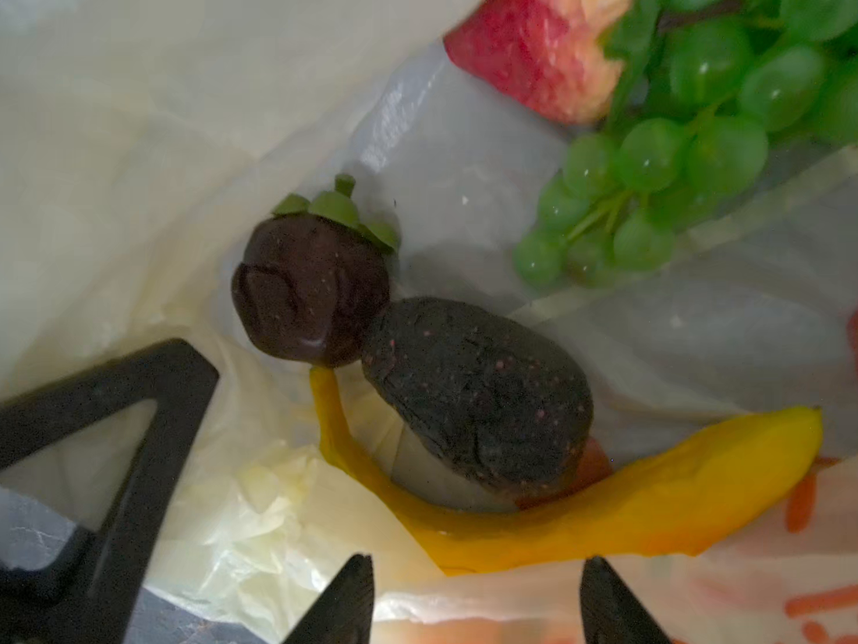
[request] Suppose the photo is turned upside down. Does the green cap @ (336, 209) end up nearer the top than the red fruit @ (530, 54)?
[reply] Yes
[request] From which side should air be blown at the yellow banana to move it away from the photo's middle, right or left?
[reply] Left
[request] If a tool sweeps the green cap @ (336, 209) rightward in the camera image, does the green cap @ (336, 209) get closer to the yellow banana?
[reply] Yes
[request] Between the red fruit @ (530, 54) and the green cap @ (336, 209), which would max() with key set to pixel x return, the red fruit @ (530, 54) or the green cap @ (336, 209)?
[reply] The red fruit
